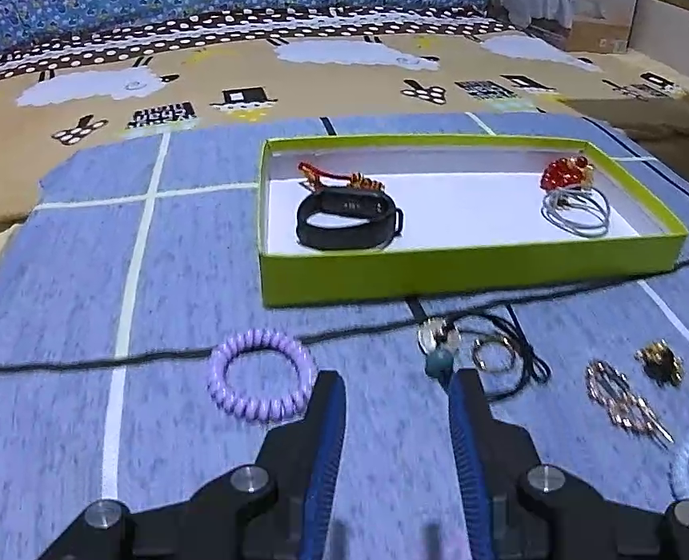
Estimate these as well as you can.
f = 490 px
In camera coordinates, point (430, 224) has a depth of 12.9 in.
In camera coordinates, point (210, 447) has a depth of 7.6 in.
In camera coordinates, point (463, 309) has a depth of 10.3 in.
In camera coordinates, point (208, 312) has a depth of 10.2 in.
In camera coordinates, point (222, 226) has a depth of 12.8 in.
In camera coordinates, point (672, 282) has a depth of 11.1 in.
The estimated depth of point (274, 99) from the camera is 28.6 in.
